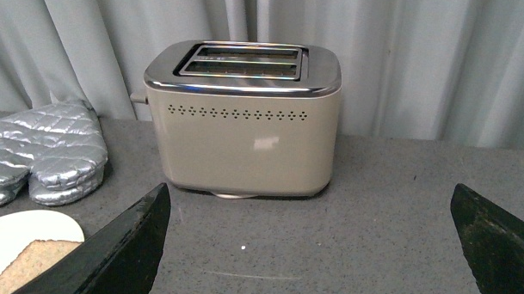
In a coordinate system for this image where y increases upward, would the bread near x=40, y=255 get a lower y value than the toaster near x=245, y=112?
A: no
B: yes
B: yes
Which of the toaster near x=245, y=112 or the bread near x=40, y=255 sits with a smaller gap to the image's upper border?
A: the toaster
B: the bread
A: the toaster
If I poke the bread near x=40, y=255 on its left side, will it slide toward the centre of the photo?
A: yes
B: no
A: yes
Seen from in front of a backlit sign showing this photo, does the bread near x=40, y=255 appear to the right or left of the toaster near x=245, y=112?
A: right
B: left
B: left
